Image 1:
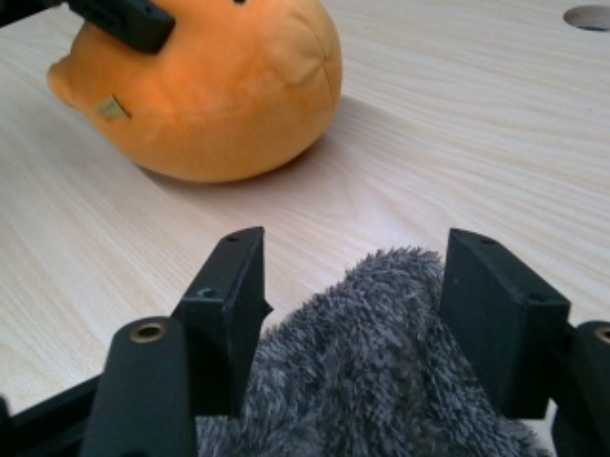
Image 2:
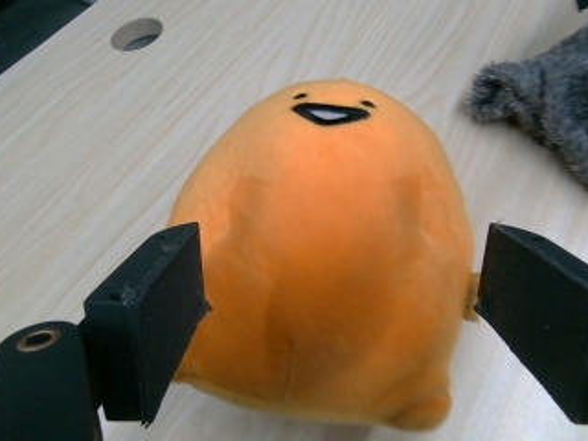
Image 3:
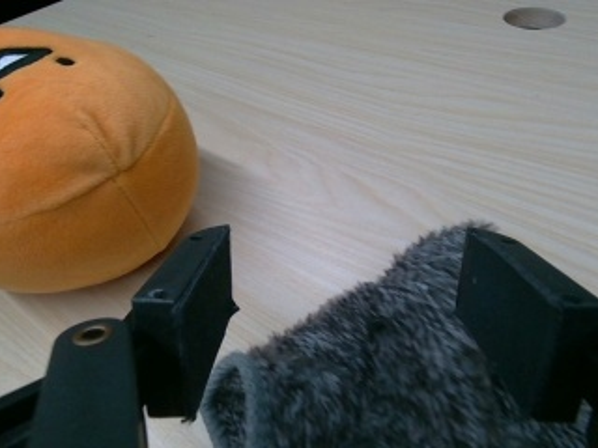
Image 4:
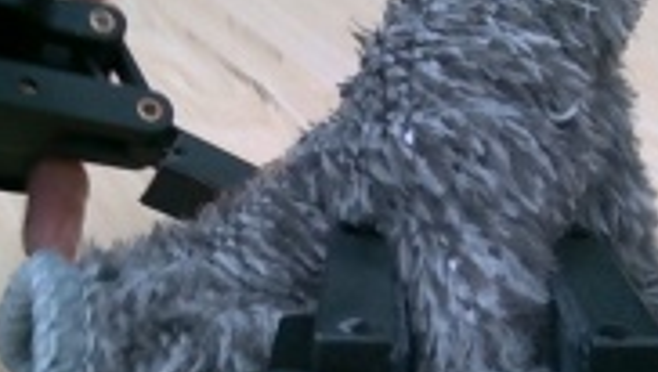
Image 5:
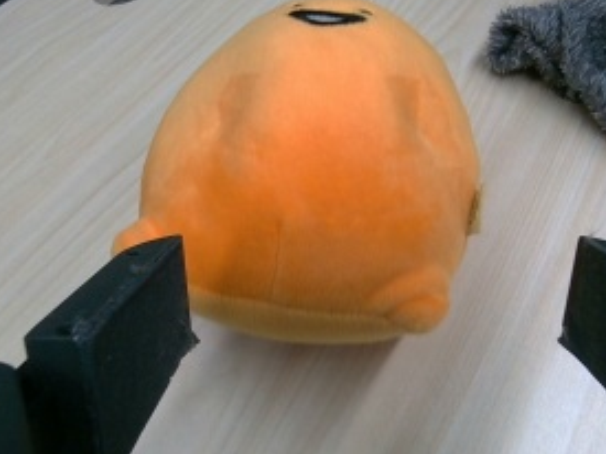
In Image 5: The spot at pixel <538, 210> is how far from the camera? The depth is 9.0 inches.
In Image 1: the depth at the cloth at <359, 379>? Roughly 4.5 inches from the viewpoint.
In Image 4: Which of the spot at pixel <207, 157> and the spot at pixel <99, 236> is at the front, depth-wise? The spot at pixel <207, 157> is closest.
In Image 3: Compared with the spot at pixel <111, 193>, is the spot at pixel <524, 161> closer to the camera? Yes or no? no
